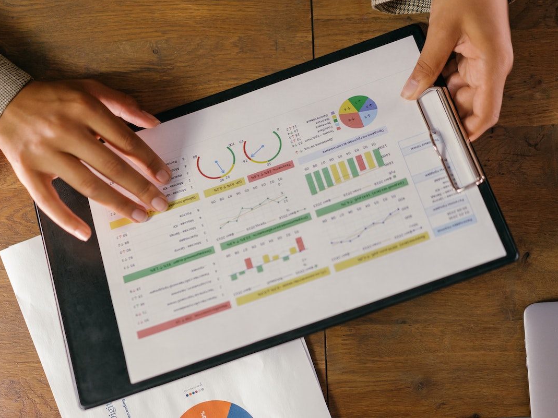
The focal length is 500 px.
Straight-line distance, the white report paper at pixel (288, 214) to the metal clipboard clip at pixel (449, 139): 14cm.
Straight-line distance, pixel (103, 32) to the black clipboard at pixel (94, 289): 23cm.
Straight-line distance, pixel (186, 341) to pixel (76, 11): 31cm.
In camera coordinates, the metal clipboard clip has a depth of 39cm.
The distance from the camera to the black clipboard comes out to 40cm.
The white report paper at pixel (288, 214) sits 39cm from the camera.
